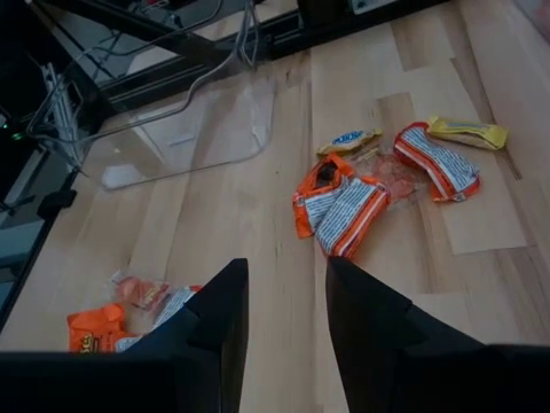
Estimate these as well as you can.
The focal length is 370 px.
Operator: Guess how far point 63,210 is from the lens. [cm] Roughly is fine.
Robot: 46 cm.
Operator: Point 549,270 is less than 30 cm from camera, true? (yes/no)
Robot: Yes.
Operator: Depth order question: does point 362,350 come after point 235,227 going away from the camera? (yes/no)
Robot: No.
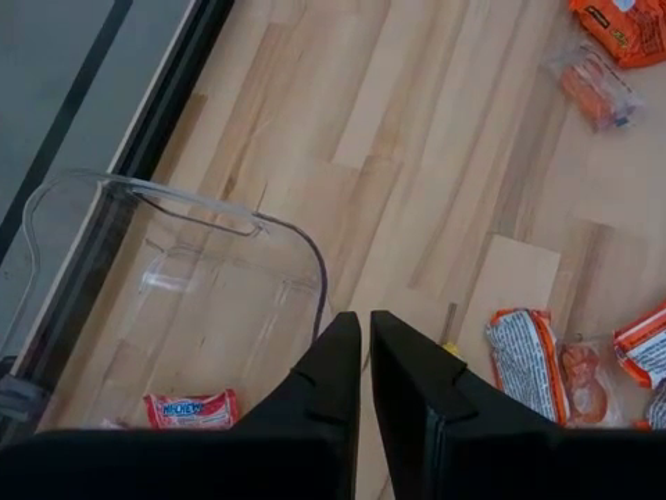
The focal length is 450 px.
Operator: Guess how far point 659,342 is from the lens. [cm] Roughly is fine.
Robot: 24 cm.
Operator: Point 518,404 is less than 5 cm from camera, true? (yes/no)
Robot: No.
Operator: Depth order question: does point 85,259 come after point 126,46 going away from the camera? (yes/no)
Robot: No.
